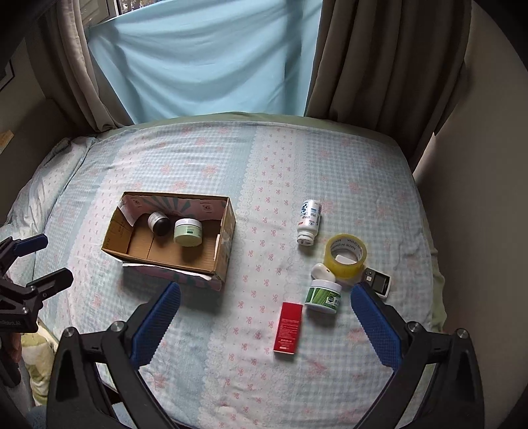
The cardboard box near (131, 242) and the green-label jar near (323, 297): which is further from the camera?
My answer is the cardboard box.
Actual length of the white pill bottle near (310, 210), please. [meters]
Best guess, 0.114 m.
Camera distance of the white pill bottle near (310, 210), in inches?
18.5 in or so.
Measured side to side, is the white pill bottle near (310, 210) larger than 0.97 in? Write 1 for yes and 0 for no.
1
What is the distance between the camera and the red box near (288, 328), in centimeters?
35.9 cm or so.
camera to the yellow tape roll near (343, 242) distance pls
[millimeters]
454 mm or so.
